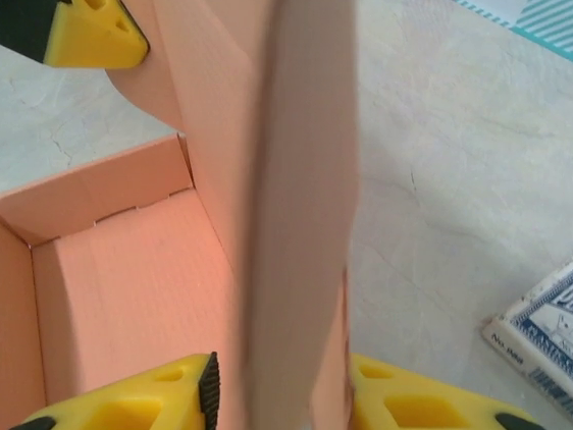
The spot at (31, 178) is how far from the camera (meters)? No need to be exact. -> 0.28 meters.
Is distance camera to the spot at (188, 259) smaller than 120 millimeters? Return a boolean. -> False
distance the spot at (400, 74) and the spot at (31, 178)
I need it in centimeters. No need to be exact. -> 33 centimeters.
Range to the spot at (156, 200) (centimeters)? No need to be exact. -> 24 centimeters.
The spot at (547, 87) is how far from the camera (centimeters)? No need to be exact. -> 38 centimeters.
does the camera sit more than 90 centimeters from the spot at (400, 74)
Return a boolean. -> False
